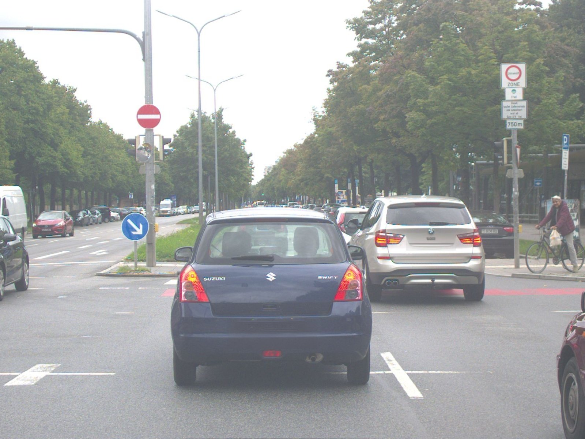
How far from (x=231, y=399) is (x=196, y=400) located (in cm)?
28

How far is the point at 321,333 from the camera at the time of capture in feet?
31.7

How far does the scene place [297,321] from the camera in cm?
973

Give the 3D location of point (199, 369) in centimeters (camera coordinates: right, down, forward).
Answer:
(-72, 116, 972)

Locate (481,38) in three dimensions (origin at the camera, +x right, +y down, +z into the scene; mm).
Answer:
(7231, -6855, 47984)

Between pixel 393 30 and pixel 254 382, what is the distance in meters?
56.0

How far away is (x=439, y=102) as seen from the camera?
42289mm

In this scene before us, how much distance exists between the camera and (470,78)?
140 ft

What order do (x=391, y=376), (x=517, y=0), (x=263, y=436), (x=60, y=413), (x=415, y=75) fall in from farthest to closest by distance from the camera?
1. (x=415, y=75)
2. (x=517, y=0)
3. (x=391, y=376)
4. (x=60, y=413)
5. (x=263, y=436)

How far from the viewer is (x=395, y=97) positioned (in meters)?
53.1

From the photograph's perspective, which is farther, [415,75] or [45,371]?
[415,75]

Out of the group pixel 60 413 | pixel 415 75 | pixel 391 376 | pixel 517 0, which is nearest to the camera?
pixel 60 413

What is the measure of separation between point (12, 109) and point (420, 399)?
2740 inches

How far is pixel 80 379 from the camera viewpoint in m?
11.1

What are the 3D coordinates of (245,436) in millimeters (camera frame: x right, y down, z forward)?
(-334, 1532, 8901)

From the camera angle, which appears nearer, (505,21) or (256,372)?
(256,372)

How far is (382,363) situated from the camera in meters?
12.1

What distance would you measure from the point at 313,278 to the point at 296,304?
25 centimetres

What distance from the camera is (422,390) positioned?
34.5ft

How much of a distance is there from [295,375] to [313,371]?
0.19 m

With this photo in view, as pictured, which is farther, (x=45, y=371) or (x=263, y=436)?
(x=45, y=371)

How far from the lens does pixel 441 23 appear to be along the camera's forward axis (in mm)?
49586

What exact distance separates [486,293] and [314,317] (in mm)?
9497
